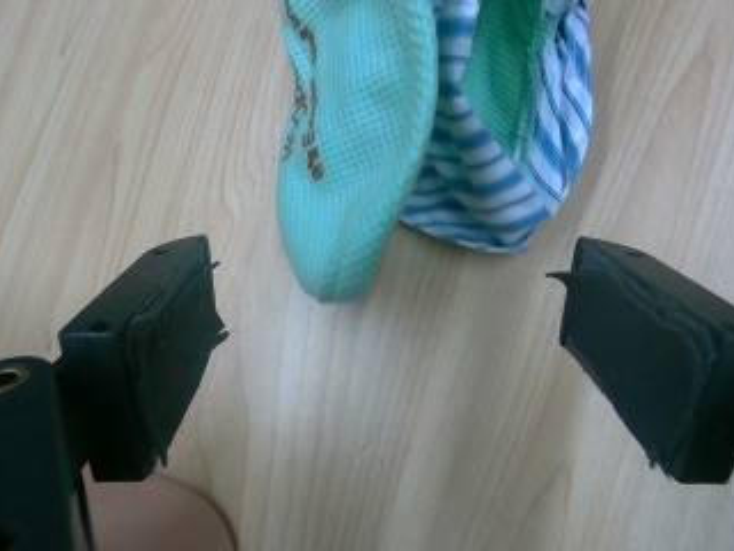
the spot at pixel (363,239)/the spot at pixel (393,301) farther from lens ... spot at pixel (393,301)
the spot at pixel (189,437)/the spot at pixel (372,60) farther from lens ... spot at pixel (189,437)
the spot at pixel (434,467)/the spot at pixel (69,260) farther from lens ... spot at pixel (69,260)
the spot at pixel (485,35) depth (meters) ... 0.163
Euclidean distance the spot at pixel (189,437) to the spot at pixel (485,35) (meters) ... 0.188
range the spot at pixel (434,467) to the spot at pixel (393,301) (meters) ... 0.060
